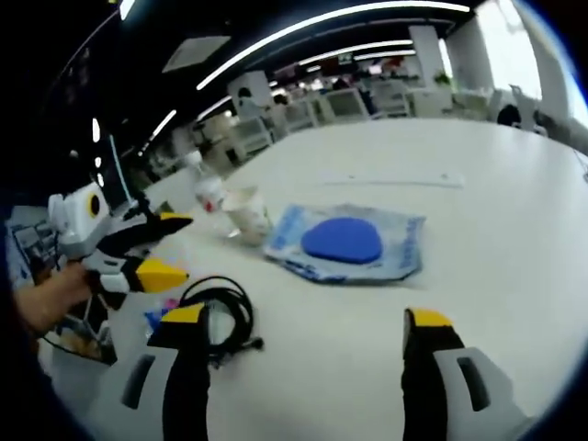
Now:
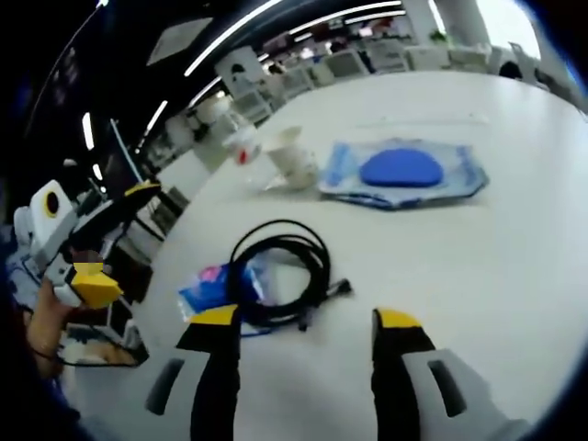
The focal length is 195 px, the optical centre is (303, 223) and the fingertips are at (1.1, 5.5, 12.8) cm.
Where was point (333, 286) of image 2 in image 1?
[250, 340]
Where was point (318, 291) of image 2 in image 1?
[239, 341]
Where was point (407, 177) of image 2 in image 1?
[342, 252]
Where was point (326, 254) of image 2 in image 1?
[251, 313]
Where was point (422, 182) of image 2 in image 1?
[356, 258]
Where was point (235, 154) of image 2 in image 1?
[203, 203]
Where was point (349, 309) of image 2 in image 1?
[258, 360]
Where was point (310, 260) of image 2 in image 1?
[239, 314]
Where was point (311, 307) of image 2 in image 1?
[228, 353]
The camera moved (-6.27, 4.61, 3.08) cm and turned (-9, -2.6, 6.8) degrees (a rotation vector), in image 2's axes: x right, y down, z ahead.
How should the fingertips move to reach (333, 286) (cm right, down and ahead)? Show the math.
Match in image 1: (250, 340)
Lens distortion: too large to triangulate
Depth by eye ≈ 16.6 cm
Right of the camera ≈ 2.7 cm
Down from the camera ≈ 5.6 cm
Offset = (right, down, depth) - fingertips = (2.7, 5.6, 16.6) - (1.1, 5.5, 12.8) = (1.6, 0.1, 3.8) cm
Between the fingers? no
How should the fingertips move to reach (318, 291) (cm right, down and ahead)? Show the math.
Match in image 1: (239, 341)
Lens distortion: too large to triangulate
Depth by eye ≈ 15.9 cm
Right of the camera ≈ 1.3 cm
Down from the camera ≈ 5.8 cm
Offset = (right, down, depth) - fingertips = (1.3, 5.8, 15.9) - (1.1, 5.5, 12.8) = (0.2, 0.3, 3.1) cm
Between the fingers? no
